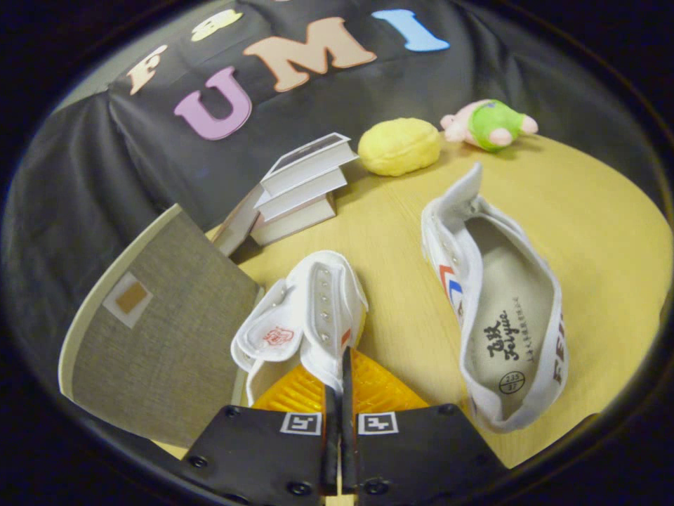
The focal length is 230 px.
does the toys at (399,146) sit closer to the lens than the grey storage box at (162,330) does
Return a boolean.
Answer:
false
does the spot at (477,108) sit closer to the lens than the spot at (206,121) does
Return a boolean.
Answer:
true
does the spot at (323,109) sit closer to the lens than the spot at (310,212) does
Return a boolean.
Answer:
false
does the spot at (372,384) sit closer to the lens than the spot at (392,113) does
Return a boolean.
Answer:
true
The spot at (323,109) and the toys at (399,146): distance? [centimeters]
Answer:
~48.9 cm
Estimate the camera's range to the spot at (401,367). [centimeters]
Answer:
~15.3 cm
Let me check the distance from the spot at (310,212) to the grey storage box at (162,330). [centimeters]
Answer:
~30.4 cm
